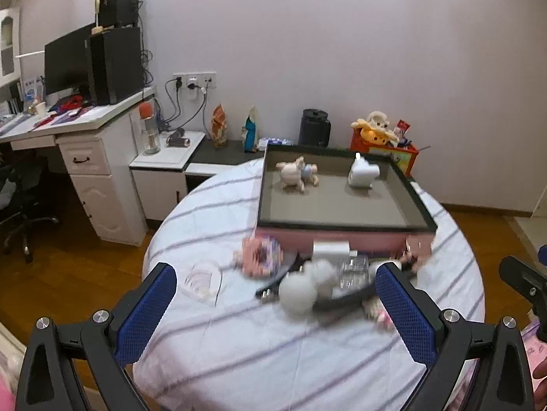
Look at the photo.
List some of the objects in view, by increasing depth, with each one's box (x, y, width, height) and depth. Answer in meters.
- white plush toy: [278, 260, 61, 55]; 0.249 m
- white heart-shaped object: [178, 261, 44, 42]; 0.284 m
- pink storage box: [256, 145, 181, 109]; 0.406 m
- black speaker: [85, 27, 59, 78]; 0.828 m
- yellow plush toy: [351, 111, 48, 34]; 1.018 m
- clear plastic bottle: [141, 115, 20, 40]; 1.069 m

